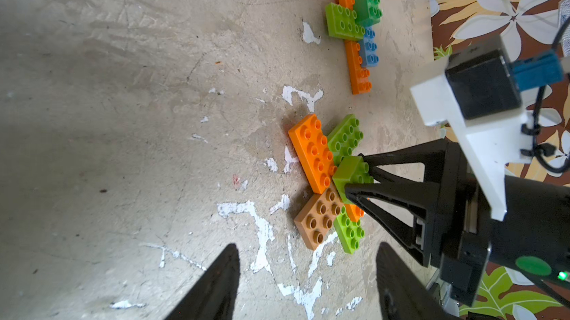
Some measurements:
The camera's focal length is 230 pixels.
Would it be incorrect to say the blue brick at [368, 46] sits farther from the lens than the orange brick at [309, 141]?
no
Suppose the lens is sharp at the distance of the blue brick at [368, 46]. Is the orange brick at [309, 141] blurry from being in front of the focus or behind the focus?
in front of the focus
